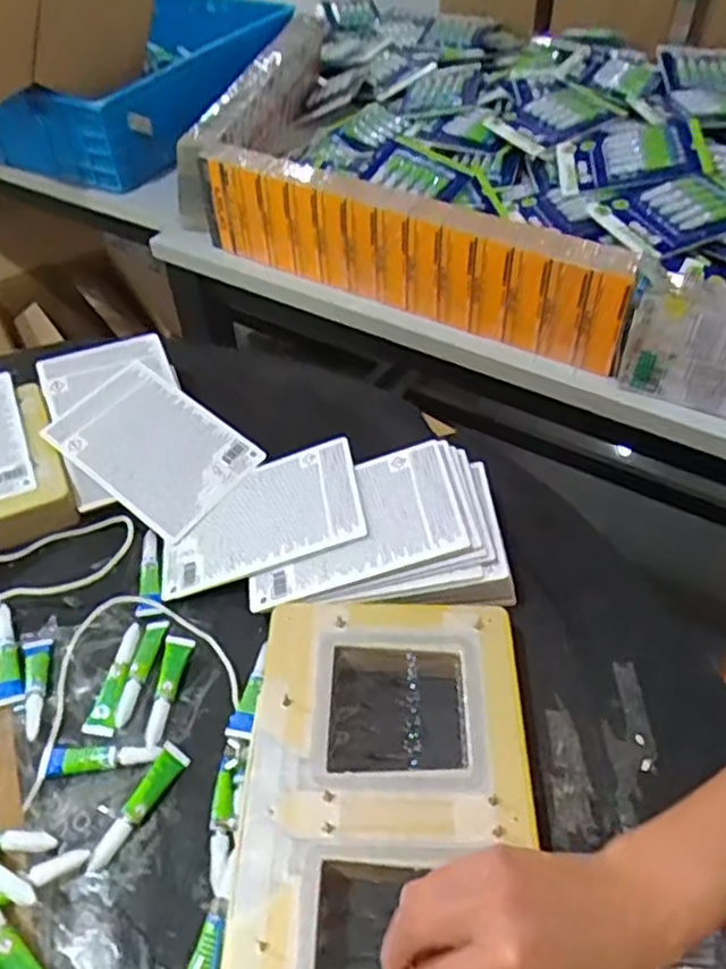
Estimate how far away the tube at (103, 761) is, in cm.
47.7
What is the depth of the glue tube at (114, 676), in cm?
52.0
